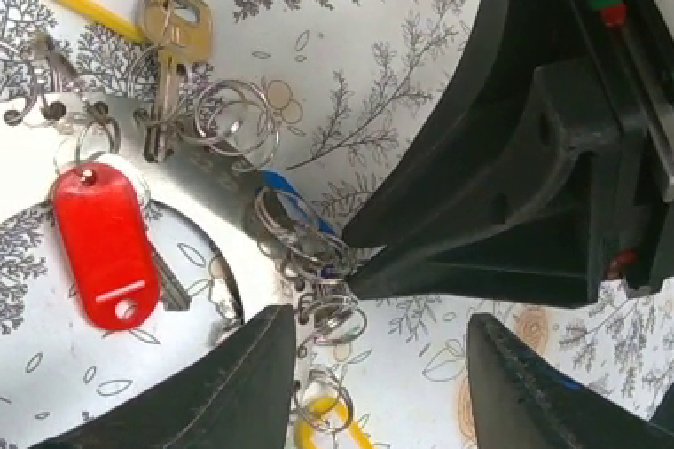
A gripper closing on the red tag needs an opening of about 22 mm.
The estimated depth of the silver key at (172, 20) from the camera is 208 mm.
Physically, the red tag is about 48 mm in length.
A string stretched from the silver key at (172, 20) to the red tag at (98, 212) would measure 63 mm.
